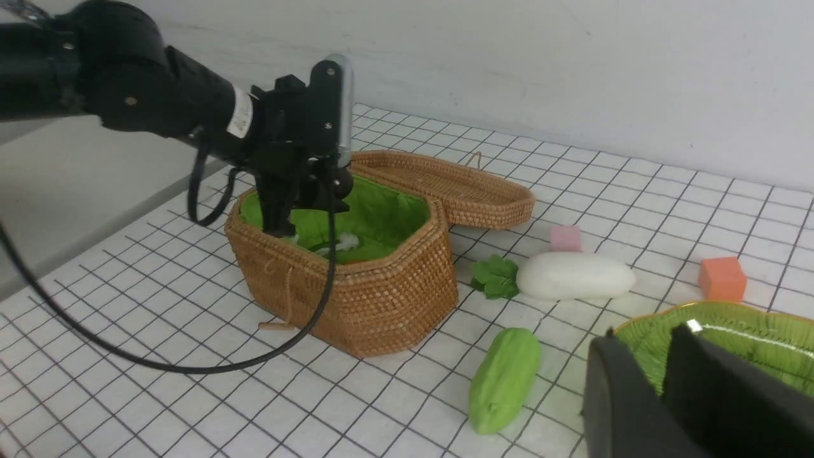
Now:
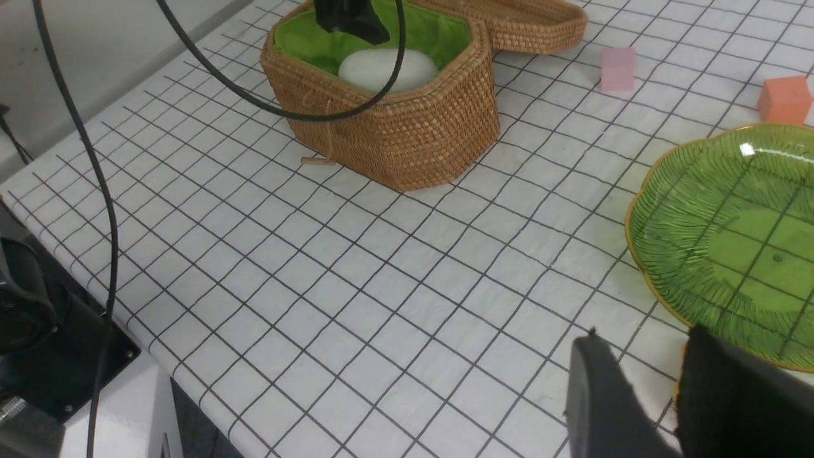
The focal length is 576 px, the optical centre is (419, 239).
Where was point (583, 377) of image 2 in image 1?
on the gripper
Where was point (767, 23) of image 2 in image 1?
[697, 207]
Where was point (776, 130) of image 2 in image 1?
[719, 307]
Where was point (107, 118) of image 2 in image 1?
[60, 276]
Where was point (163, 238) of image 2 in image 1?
[106, 405]
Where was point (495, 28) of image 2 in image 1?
[450, 205]
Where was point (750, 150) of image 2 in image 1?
[697, 326]
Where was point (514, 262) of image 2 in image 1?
[478, 436]
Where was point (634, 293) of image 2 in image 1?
out of view
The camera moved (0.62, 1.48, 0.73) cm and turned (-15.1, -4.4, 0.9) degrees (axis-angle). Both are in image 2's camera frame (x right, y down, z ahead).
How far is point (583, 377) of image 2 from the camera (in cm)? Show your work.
Match in image 1: it moves with the camera, so can't triangulate
Estimated depth: about 9.8 cm
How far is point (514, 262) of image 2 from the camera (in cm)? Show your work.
Match in image 1: (478, 436)
Lens distortion: small
Corrected for the turn = (478, 436) rotated by (15.1, 4.4, -0.9) degrees = (521, 277)
Parallax in y = 277 - 262 = 15 px
Pixels from centre = 277 - 239 = 38 px
Depth = (focal length * move down - pixels from centre * move ahead) / parallax = (576 * 1.48 - 38 * 0.73) / 15 = (852.48 - 27.74) / 15 = 824.74 / 15 = 55.0 cm
